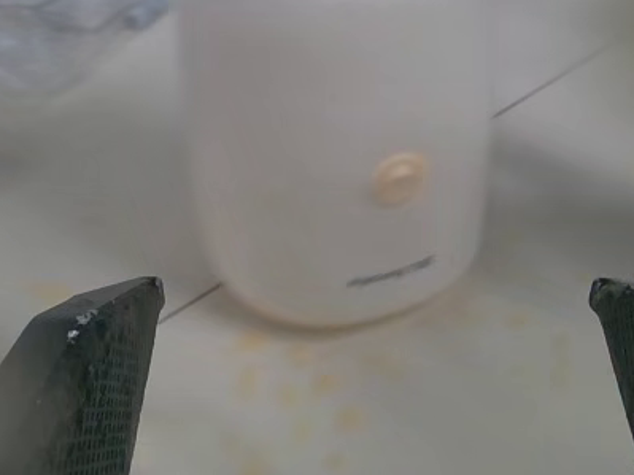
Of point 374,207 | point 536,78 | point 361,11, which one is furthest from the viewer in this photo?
point 536,78

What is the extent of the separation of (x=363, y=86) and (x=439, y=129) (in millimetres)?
35

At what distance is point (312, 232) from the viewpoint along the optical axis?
0.236m

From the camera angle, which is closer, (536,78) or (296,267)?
(296,267)

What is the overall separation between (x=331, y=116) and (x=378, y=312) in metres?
0.094

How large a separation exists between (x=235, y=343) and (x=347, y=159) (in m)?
0.097

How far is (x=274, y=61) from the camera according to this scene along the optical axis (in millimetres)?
196

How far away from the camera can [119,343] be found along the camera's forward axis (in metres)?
0.080

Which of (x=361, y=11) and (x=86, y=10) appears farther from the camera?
(x=86, y=10)

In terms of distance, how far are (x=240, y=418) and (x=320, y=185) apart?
0.310 ft

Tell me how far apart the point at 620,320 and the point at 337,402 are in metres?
0.164

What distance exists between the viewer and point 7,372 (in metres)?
0.064

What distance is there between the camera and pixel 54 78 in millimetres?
409

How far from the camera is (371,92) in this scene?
201 millimetres

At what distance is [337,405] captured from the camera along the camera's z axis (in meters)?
0.240

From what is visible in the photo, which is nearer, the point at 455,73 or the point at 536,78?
the point at 455,73

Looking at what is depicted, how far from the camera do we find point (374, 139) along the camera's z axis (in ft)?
0.690

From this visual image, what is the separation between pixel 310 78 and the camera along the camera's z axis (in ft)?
0.648

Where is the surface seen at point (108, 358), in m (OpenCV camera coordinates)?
(-0.025, 0.015, 0.075)

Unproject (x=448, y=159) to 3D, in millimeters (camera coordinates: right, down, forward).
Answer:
(48, -29, 227)

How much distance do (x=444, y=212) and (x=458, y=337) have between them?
0.056m

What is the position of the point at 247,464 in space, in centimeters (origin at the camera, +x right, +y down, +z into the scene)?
(-2.5, 8.2, 22.3)

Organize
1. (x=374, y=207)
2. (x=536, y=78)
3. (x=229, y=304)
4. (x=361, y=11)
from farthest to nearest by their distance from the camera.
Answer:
(x=536, y=78) > (x=229, y=304) > (x=374, y=207) > (x=361, y=11)
